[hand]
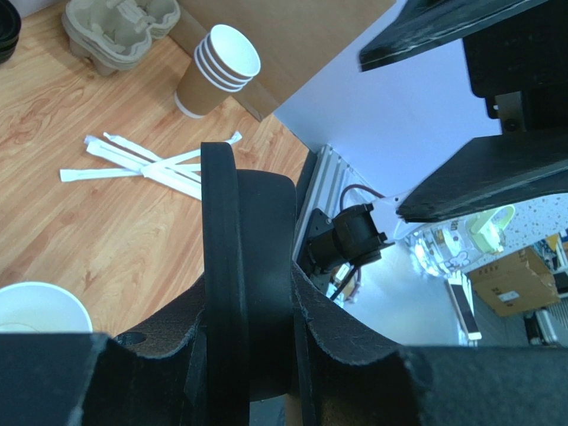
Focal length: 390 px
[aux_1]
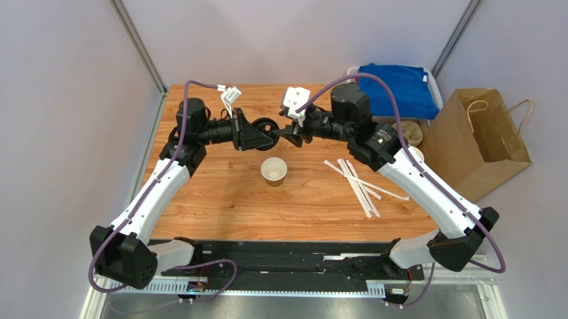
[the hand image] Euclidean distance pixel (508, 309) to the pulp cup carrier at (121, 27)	365 cm
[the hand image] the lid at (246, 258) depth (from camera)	10 cm
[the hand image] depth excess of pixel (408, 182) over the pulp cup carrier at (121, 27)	37 cm
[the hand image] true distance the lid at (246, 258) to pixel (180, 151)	51 cm
